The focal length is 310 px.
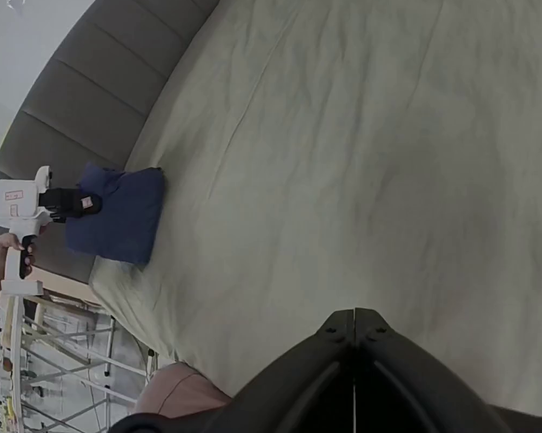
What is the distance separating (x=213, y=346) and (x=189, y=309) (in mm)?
65

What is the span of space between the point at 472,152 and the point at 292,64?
294mm

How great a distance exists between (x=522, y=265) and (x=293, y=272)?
19.0 cm

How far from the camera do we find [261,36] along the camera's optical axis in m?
0.517

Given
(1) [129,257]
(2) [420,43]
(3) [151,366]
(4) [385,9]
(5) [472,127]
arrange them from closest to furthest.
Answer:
1. (5) [472,127]
2. (2) [420,43]
3. (4) [385,9]
4. (1) [129,257]
5. (3) [151,366]

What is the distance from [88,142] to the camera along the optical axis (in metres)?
0.745

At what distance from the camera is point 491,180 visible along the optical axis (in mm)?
177

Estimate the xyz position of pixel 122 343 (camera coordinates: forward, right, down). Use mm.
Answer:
(1656, -922, 750)

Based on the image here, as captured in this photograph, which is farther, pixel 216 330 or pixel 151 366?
pixel 151 366

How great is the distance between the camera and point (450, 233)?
189 millimetres

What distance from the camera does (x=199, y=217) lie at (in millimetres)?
423

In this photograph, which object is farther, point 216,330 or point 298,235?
point 216,330

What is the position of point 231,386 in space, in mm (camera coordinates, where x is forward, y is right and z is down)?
(293, -49, 175)

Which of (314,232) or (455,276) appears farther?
(314,232)

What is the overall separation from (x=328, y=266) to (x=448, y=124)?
15.8 centimetres

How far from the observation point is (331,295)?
24.4 centimetres

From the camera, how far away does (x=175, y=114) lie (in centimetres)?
66.0

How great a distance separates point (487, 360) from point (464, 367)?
15mm

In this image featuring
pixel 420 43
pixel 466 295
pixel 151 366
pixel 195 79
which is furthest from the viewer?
pixel 151 366

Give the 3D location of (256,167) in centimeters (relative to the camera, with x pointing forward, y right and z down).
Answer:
(36.7, -1.8, -5.9)

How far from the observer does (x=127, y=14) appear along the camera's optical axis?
774mm

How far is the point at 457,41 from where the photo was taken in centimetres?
22.6

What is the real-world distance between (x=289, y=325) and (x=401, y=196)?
14.9 cm
